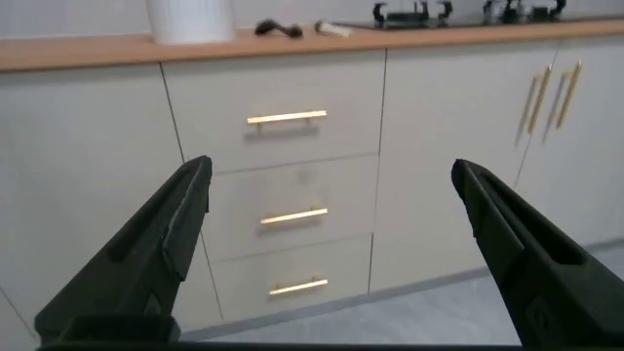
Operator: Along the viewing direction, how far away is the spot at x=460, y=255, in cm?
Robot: 100.1 centimeters
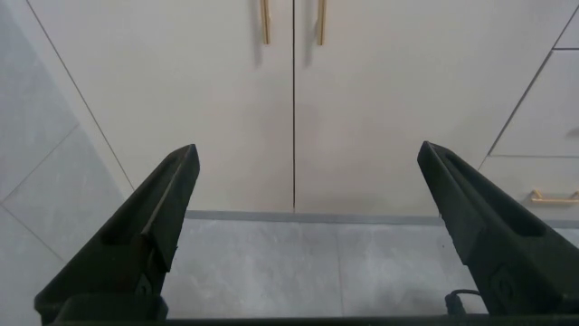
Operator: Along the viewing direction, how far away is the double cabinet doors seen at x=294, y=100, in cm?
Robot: 52.1 centimeters
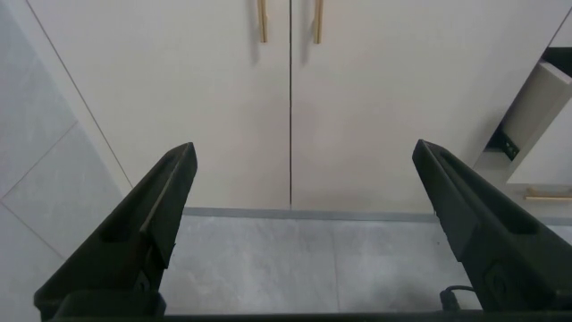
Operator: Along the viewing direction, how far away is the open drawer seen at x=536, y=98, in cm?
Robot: 46.5 centimeters
